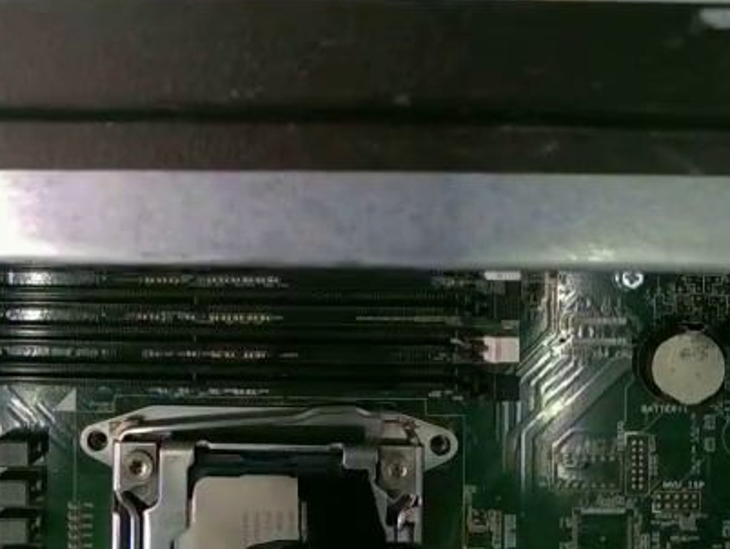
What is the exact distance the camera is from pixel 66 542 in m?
0.20

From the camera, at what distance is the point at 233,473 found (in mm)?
192

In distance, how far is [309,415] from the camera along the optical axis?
19.7 cm

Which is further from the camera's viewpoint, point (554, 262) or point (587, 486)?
point (587, 486)

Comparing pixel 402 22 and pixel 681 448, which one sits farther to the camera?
pixel 681 448

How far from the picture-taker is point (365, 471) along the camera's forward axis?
19.5cm

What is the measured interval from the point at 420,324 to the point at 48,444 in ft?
0.35

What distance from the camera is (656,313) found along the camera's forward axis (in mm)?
209

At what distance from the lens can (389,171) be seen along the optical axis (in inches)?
1.95

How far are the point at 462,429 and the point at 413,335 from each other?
1.18 inches

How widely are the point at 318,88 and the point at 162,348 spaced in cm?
15.9

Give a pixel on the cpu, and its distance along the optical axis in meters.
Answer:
(244, 519), 0.192 meters

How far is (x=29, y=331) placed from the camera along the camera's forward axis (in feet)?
0.62

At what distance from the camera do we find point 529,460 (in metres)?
0.21

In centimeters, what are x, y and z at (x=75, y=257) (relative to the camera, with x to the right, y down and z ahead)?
(-2.0, -0.1, 4.8)

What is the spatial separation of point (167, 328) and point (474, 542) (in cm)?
10.3

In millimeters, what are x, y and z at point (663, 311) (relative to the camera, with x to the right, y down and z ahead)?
(82, 10, 209)
